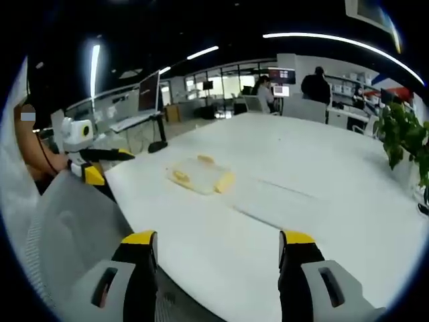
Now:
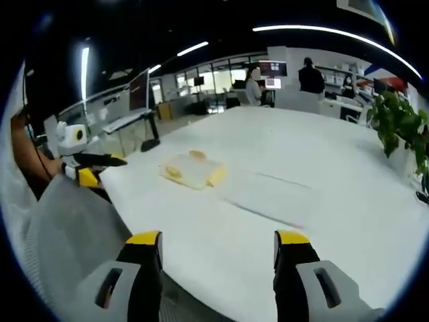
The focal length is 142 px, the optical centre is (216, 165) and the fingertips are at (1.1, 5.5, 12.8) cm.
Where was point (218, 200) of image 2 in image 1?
[225, 206]
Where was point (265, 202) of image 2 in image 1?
[272, 211]
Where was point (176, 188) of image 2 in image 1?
[183, 193]
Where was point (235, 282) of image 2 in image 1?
[237, 287]
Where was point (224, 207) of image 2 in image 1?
[230, 214]
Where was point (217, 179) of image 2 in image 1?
[224, 185]
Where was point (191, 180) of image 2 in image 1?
[198, 184]
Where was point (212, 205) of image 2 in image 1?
[218, 211]
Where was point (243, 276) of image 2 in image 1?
[246, 282]
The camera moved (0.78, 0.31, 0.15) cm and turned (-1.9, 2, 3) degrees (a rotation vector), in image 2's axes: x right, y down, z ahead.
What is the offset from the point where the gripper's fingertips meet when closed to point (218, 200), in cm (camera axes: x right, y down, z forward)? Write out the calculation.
Match in image 1: (225, 206)
Lens distortion: small
Without the rotation = (225, 206) rotated by (1.9, -2, -3) degrees = (222, 200)
Shift in x = 222 - 218 = 4 px, too small to triangulate
Depth ~ 27.7 cm
Right of the camera = (x - centre x) * depth / focal length = (218 - 216) * 27.7 / 142 = 0.4 cm
Down from the camera = (y - centre y) * depth / focal length = (200 - 165) * 27.7 / 142 = 6.8 cm
Offset = (right, down, depth) - fingertips = (0.4, 6.8, 27.7) - (1.1, 5.5, 12.8) = (-0.7, 1.3, 14.9) cm
Would closing now pinch that exact spot? no
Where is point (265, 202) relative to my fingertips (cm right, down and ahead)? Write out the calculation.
Match in image 1: (272, 211)
Lens distortion: small
Without the rotation = (272, 211) rotated by (1.9, -2, -3) degrees = (268, 203)
Shift in x = 268 - 265 = 3 px, too small to triangulate
Depth ~ 25.2 cm
Right of the camera ~ 9.3 cm
Down from the camera ~ 7.1 cm
Offset = (right, down, depth) - fingertips = (9.3, 7.1, 25.2) - (1.1, 5.5, 12.8) = (8.2, 1.6, 12.4) cm
Would closing now pinch that exact spot? no
